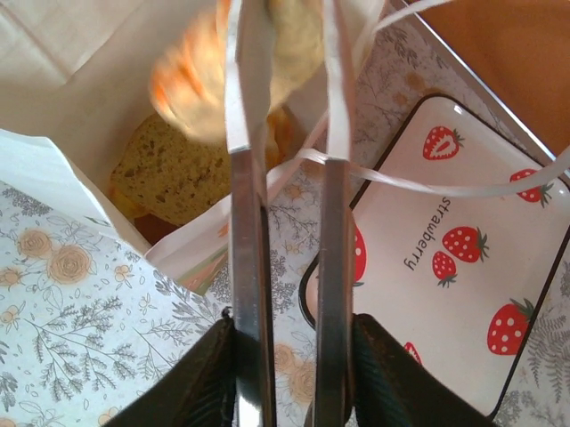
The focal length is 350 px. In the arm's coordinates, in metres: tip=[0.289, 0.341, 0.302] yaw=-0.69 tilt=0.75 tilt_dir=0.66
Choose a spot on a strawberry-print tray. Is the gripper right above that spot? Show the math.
Strawberry-print tray: at (454, 273)
Spot straight below the gripper: (293, 332)
Offset right in the image ≈ 0.262 m
Offset up in the image ≈ 0.044 m
Image right, in the arm's axes = (cos(yaw), sin(yaw)) = (cos(-0.69), sin(-0.69)) = (0.771, -0.637)
Image up, in the arm's axes = (-sin(yaw), cos(yaw)) = (0.637, 0.771)
Move = offset right × image right + offset up × image up = 0.262 × (0.771, -0.637) + 0.044 × (0.637, 0.771) = (0.230, -0.133) m
Target = tip + move = (0.289, 0.341) + (0.230, -0.133) = (0.519, 0.208) m
Length of the move = √(0.230² + (-0.133)²) = 0.266 m
Lined up (within 0.02 m)? 0.266 ≥ 0.02, so no
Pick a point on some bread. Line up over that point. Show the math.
Bread: at (169, 177)
Spot straight below the gripper: (293, 332)
Offset right in the image ≈ -0.060 m
Offset up in the image ≈ 0.101 m
Image right, in the arm's axes = (cos(yaw), sin(yaw)) = (cos(-0.69), sin(-0.69)) = (0.771, -0.637)
Image up, in the arm's axes = (-sin(yaw), cos(yaw)) = (0.637, 0.771)
Move = offset right × image right + offset up × image up = -0.060 × (0.771, -0.637) + 0.101 × (0.637, 0.771) = (0.018, 0.116) m
Target = tip + move = (0.289, 0.341) + (0.018, 0.116) = (0.307, 0.457) m
Length of the move = √(0.018² + 0.116²) = 0.117 m
Lined up to begin with (within 0.02 m)? 0.117 ≥ 0.02, so no
